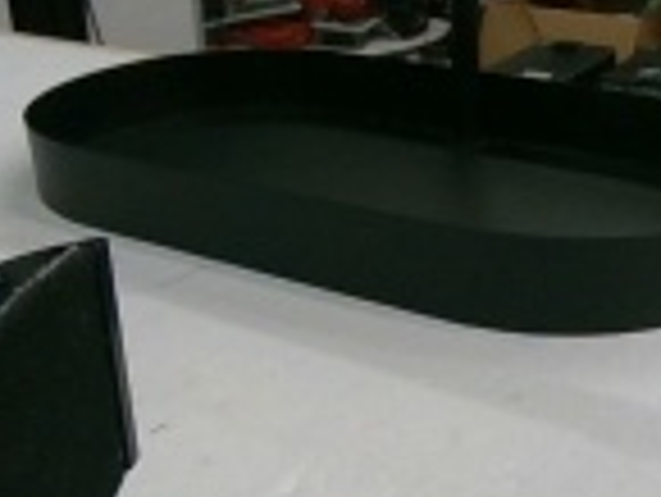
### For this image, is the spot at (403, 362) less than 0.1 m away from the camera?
No

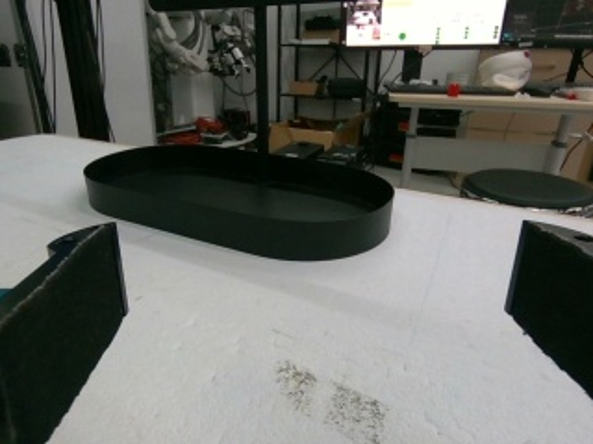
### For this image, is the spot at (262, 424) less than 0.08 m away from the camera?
No

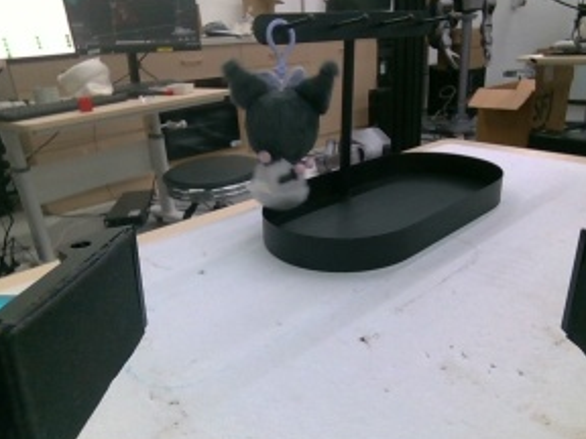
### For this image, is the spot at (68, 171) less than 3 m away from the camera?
Yes

